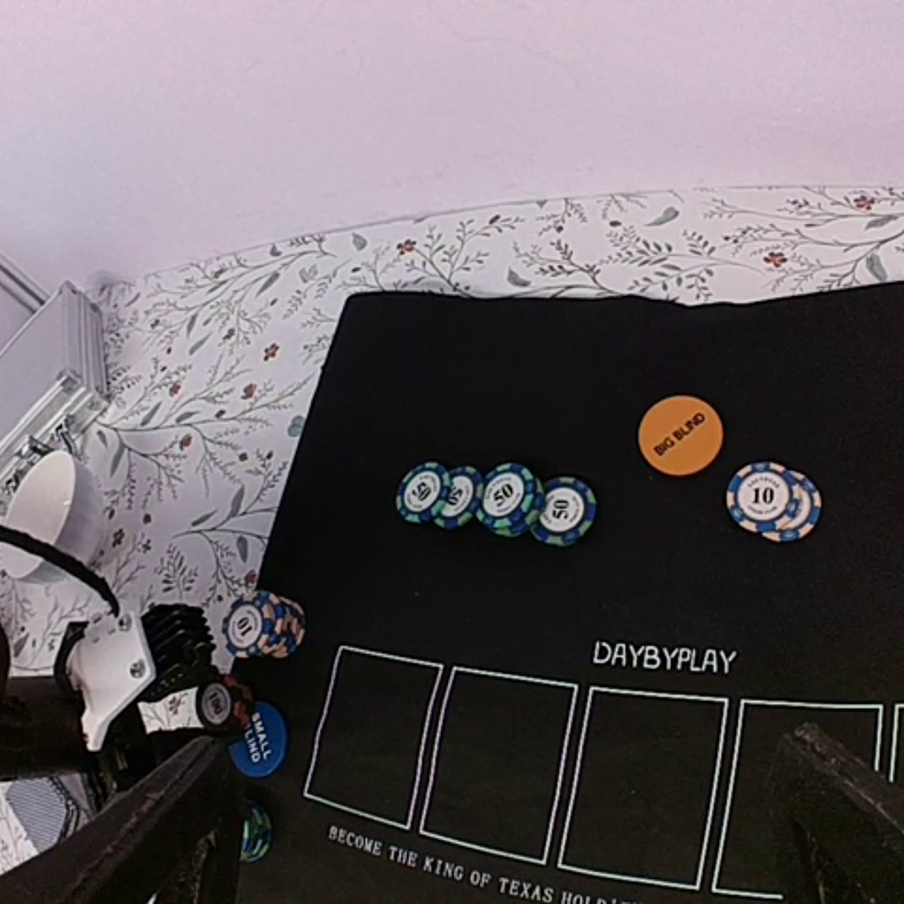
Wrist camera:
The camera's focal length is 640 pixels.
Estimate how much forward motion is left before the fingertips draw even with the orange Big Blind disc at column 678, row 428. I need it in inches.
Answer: About 10.4 in, forward only.
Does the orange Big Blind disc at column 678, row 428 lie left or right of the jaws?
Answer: From what I can see, right.
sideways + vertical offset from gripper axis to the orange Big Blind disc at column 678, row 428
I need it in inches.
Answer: Move the gripper 4.0 in right and 2.1 in down.
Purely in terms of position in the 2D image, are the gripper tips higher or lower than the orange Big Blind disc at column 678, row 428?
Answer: In the 2D image, the gripper tips appear lower than the orange Big Blind disc at column 678, row 428.
